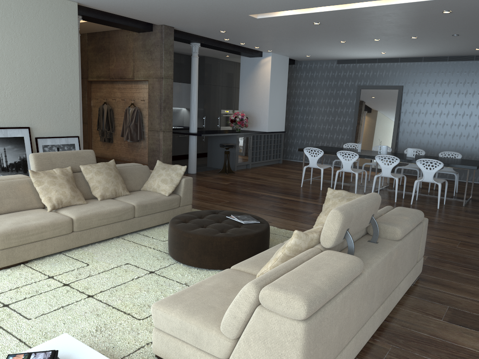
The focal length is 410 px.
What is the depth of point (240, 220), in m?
4.370
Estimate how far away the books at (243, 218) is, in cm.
439.4
